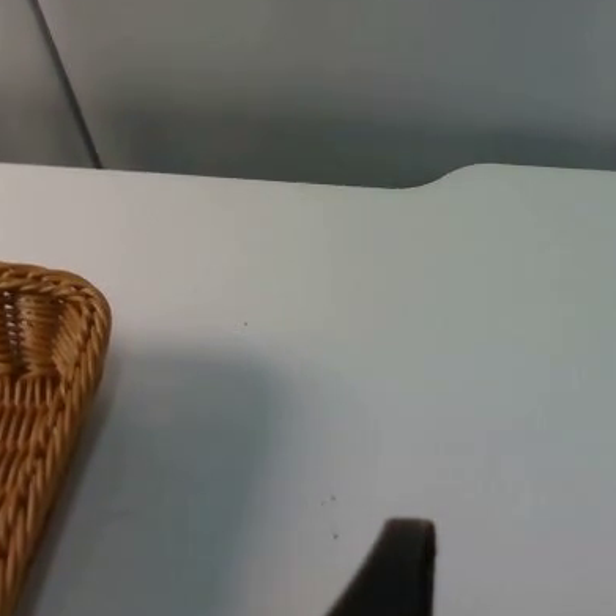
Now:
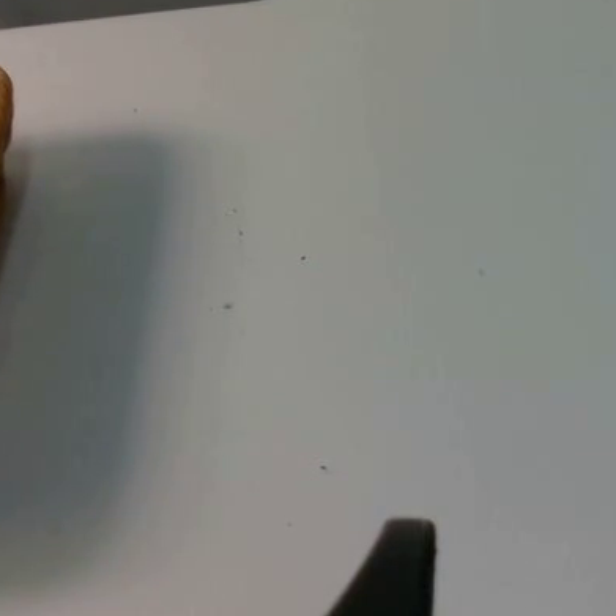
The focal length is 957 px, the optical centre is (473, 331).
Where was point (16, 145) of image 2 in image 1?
[108, 358]
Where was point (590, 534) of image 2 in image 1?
out of view
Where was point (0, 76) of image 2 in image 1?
[99, 306]
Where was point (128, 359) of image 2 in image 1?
out of view
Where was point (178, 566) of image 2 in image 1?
out of view
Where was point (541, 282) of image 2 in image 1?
out of view
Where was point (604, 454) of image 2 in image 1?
out of view
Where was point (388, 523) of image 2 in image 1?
on the gripper
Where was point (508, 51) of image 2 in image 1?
out of view
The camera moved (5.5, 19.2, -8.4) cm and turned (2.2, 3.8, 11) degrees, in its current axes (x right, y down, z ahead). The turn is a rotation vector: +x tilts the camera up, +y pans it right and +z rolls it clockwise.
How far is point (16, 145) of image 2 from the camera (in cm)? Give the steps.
Same point in image 1: (108, 358)
Lens distortion: too large to triangulate
Estimated depth ≈ 60.1 cm
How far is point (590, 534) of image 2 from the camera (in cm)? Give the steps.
Same point in image 1: out of view, so can't triangulate
Estimated depth ≈ 40.9 cm
